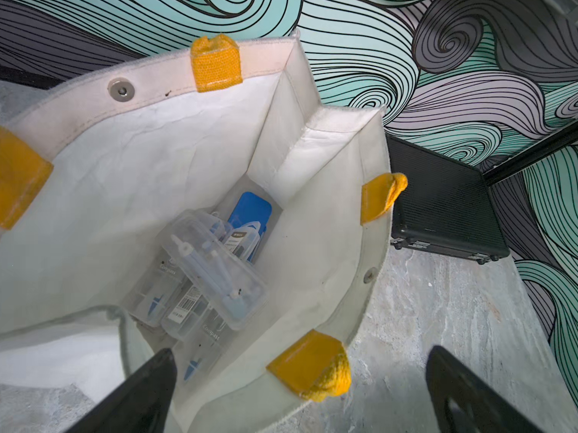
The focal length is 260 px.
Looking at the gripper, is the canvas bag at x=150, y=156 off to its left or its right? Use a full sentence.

The canvas bag at x=150, y=156 lies to the gripper's left.

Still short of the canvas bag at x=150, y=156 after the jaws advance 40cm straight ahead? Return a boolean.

false

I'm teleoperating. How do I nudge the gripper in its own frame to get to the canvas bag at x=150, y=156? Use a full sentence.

The gripper should go 12.9cm left, 2.8cm up and 15.2cm forward.

